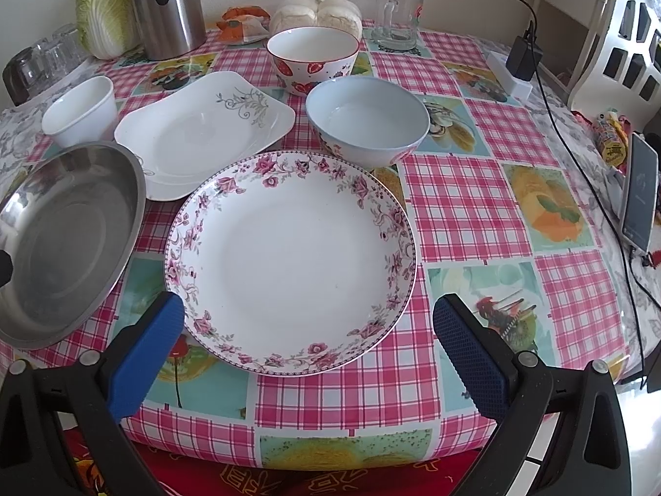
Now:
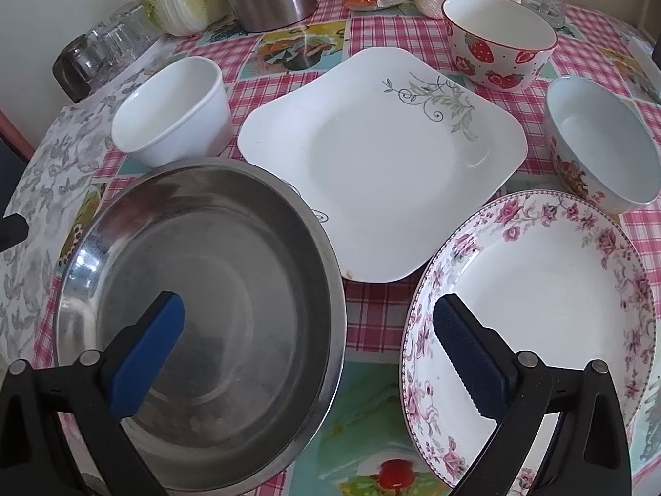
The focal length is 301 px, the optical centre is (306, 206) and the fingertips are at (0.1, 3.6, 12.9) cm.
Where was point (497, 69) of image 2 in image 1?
[298, 79]
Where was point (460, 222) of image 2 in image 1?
[221, 168]
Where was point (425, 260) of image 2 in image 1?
[194, 189]
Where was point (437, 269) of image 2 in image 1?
[202, 195]
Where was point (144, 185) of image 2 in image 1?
[56, 160]
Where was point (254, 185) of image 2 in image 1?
[118, 156]
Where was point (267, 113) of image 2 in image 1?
[136, 115]
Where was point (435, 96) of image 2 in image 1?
[247, 102]
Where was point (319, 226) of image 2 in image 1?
[141, 174]
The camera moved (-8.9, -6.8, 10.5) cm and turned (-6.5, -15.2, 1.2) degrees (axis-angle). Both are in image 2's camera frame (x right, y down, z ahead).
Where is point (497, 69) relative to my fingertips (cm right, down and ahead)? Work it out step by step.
Same point in image 1: (298, 79)
Lens distortion: too large to triangulate
Depth by eye ≈ 19.3 cm
Right of the camera ≈ 15.9 cm
Down from the camera ≈ -11.4 cm
From the fingertips = (right, down, depth) − fingertips = (15.9, -11.4, 19.3) − (0.1, 3.6, 12.9) = (15.8, -15.0, 6.4) cm
Between the fingers? no
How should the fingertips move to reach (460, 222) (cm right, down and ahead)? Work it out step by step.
Same point in image 1: (221, 168)
Lens distortion: too large to triangulate
Depth by eye ≈ 14.8 cm
Right of the camera ≈ 8.4 cm
Down from the camera ≈ 0.9 cm
From the fingertips = (right, down, depth) − fingertips = (8.4, 0.9, 14.8) − (0.1, 3.6, 12.9) = (8.3, -2.7, 1.9) cm
Between the fingers? no
